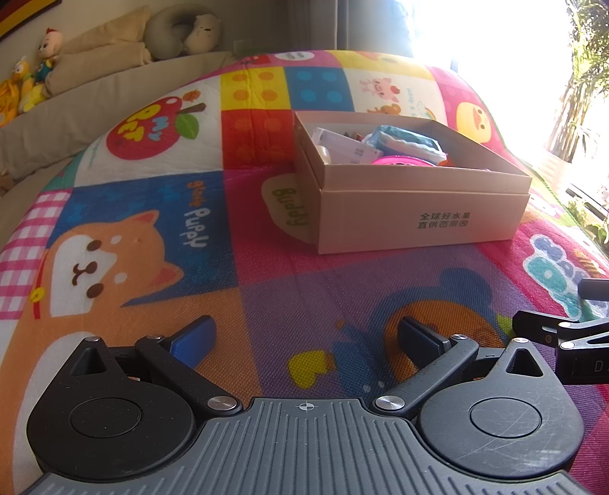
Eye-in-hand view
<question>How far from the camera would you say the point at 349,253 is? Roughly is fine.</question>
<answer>22 centimeters</answer>
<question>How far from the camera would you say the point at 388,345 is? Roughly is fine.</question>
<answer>15 centimeters</answer>
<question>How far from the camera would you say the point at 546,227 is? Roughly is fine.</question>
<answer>26 centimeters</answer>
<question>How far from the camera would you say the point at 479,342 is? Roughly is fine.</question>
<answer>15 centimeters</answer>
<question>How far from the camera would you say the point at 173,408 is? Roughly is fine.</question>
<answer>6 centimeters</answer>
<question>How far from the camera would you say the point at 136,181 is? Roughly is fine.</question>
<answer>30 centimeters</answer>
